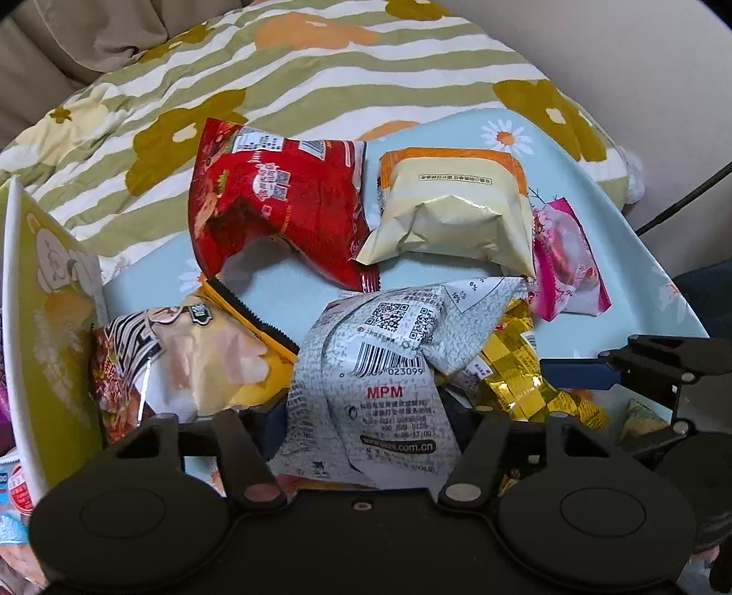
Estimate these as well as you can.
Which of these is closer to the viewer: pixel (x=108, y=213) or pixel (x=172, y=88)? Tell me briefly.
That's pixel (x=108, y=213).
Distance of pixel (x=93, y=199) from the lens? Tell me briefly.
About 470 mm from the camera.
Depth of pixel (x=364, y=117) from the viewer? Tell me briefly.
The depth is 464 mm.
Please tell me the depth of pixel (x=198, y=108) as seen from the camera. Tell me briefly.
Roughly 525 mm from the viewpoint.
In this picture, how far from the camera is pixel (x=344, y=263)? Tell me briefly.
206 mm or so.
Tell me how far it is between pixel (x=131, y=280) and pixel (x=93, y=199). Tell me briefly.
~453 mm
